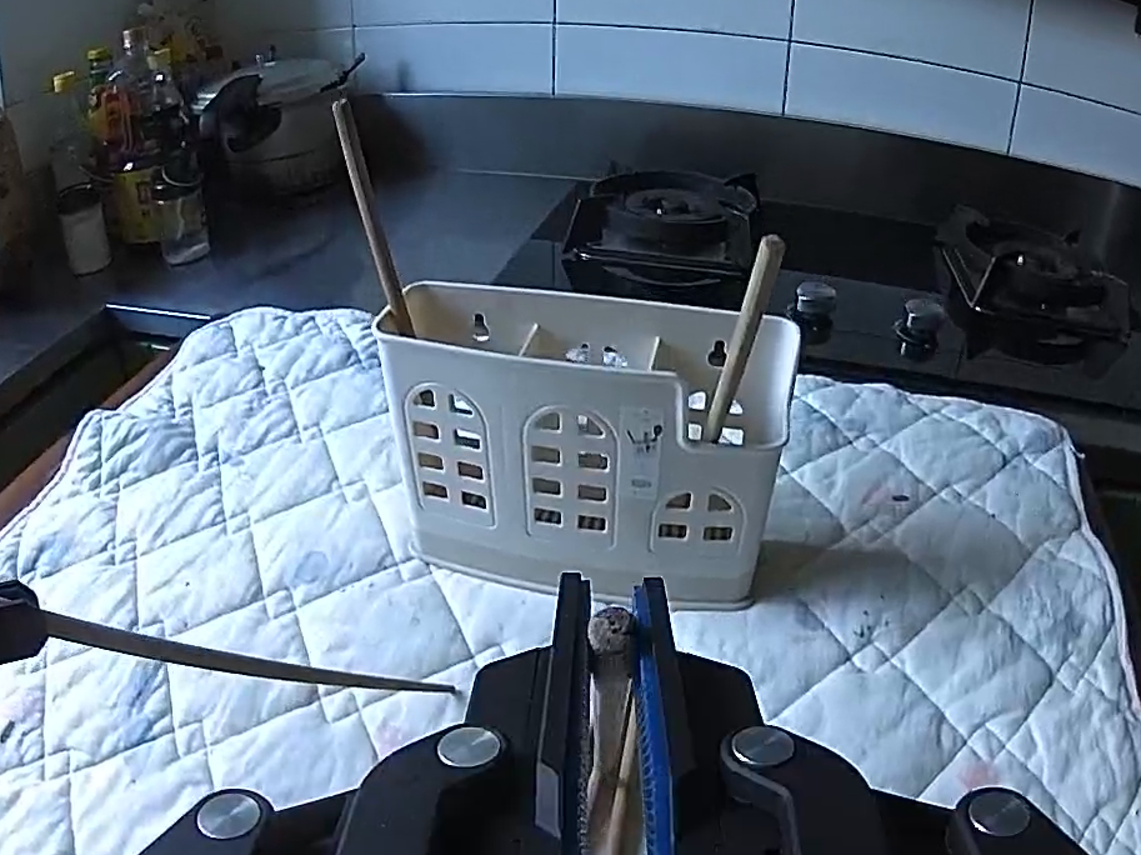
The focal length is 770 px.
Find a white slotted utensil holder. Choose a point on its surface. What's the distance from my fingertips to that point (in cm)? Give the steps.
Where the fingertips would meet: at (604, 619), depth ≈ 12.9 cm
White slotted utensil holder: at (550, 450), depth ≈ 35.4 cm
Ahead = object depth - fingertip depth = 35.4 - 12.9 = 22.5 cm
Right of the fingertips ≈ -2.3 cm
Down from the fingertips ≈ -1.7 cm
Distance = sqrt(ahead^2 + right^2 + down^2) = sqrt(22.5^2 + (-2.3)^2 + (-1.7)^2) = 22.7 cm
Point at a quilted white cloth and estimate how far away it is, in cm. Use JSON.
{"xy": [931, 625], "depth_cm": 38.2}
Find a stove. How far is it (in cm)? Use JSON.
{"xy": [980, 304], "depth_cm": 74.6}
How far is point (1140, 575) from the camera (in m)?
0.612
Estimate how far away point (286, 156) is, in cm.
96.8
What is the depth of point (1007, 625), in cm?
37.7
